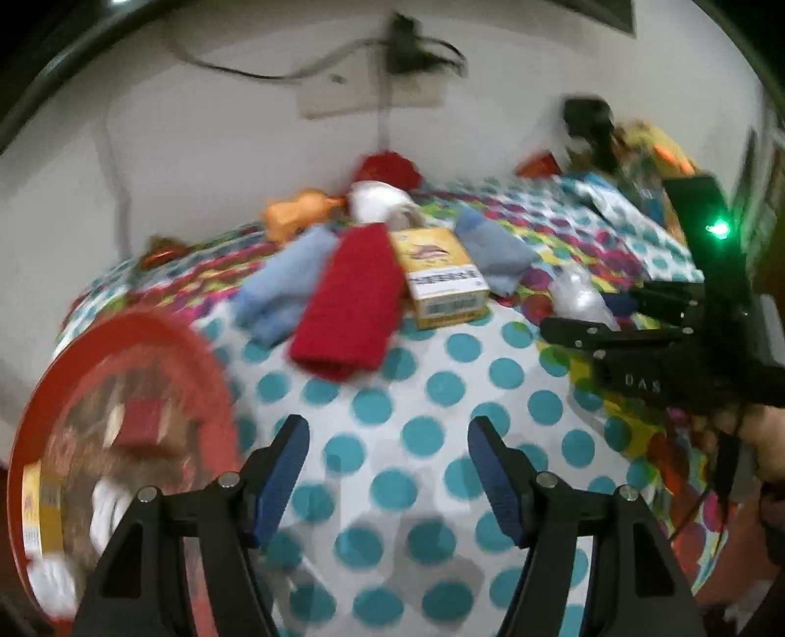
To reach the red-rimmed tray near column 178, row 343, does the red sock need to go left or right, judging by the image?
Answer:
left
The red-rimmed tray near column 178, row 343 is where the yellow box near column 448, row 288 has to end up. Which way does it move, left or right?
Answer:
left
